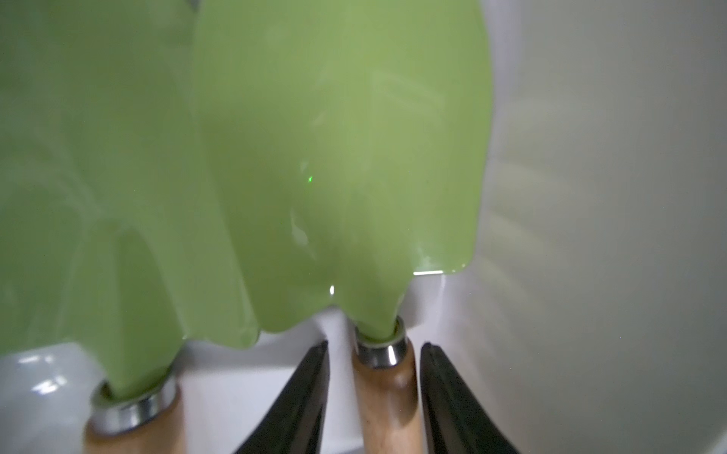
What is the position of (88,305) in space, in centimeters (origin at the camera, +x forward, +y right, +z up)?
(6.3, -7.0, -2.1)

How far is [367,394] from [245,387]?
0.048 metres

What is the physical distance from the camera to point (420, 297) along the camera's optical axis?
0.322 ft

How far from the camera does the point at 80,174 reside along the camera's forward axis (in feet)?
0.185

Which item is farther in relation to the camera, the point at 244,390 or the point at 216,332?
the point at 244,390

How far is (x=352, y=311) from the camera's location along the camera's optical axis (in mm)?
82

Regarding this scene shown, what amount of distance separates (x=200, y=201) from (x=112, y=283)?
29 mm

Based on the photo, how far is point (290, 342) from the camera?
9.3 centimetres

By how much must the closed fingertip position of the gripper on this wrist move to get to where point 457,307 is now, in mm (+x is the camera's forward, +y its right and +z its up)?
(9, 36, 16)

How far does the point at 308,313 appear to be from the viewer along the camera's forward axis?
0.266 ft

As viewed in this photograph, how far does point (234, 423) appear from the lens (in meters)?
0.101

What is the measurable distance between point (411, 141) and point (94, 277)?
8.6 centimetres

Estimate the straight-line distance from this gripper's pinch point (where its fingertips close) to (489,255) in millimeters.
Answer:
60

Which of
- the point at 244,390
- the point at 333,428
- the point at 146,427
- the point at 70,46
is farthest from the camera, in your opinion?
the point at 333,428

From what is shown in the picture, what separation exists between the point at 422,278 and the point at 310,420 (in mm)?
56

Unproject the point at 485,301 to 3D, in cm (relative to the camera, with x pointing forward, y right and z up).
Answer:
(10.7, 4.9, -3.3)

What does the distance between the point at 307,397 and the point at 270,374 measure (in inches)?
1.27

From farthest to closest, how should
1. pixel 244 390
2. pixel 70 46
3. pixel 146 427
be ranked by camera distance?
pixel 244 390 > pixel 146 427 > pixel 70 46

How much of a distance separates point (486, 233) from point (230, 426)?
12.2 centimetres

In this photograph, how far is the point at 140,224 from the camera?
6.4 cm

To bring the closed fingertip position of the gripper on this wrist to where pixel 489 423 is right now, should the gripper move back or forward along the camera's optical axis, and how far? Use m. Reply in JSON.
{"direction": "back", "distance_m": 0.035}

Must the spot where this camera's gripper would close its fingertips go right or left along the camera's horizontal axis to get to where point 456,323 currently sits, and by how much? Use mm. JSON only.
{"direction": "right", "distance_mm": 37}

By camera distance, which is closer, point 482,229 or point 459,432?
point 459,432

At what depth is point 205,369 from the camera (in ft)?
0.291

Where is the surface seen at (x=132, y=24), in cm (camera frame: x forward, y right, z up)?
(5.2, -4.9, 3.7)

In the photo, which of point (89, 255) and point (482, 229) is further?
point (482, 229)

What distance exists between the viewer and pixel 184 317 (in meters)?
0.074
